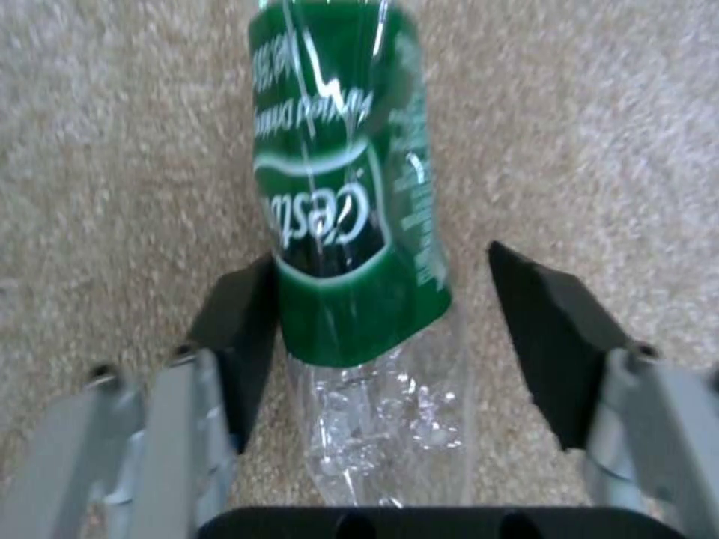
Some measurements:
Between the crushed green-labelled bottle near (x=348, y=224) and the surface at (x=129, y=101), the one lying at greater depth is the surface at (x=129, y=101).
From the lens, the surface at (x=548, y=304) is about 0.097 m away.
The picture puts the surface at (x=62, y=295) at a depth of 0.130 m.
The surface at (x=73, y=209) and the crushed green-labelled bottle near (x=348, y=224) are 0.109 m apart.
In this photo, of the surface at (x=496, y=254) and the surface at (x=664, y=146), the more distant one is the surface at (x=664, y=146).
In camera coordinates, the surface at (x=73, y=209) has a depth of 0.132 m.
